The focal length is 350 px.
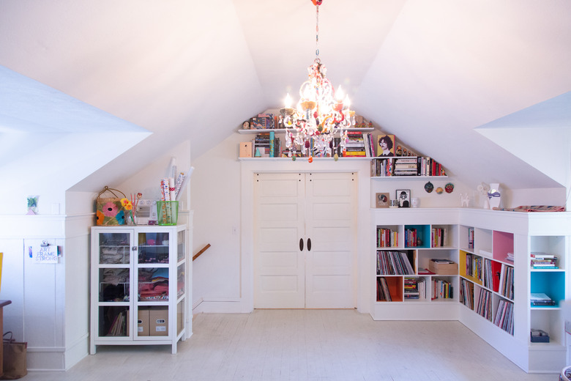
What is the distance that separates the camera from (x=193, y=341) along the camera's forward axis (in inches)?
151

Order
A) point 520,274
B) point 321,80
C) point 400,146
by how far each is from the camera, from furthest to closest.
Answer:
point 400,146
point 520,274
point 321,80

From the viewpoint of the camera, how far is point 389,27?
2.58m

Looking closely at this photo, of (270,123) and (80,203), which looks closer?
(80,203)

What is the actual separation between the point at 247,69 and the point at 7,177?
91.4 inches

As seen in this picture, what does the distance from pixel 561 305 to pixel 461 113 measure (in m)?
1.92

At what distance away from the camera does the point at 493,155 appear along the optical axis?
3389mm

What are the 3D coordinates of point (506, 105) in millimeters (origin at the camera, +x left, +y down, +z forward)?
(-1569, -606, 2510)

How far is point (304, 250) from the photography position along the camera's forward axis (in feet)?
16.2

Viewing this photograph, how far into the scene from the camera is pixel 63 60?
1.63 metres

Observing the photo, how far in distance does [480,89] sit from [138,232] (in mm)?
3203

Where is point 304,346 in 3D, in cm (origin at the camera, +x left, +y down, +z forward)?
(-20, 163, 369)

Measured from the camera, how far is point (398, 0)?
7.28ft

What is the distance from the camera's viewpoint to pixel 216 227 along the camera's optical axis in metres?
4.85

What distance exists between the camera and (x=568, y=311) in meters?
3.01

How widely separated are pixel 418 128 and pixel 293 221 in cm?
205

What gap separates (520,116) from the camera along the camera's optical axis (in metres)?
2.66

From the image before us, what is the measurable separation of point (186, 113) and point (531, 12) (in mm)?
2585

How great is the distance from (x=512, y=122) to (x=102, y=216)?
3.79 meters

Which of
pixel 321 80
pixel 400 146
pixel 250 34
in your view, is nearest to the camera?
pixel 321 80

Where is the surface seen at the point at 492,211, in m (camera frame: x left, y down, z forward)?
(-2.20, 0.22, 3.76)

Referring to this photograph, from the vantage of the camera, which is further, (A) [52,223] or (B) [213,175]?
(B) [213,175]

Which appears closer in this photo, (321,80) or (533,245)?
(321,80)
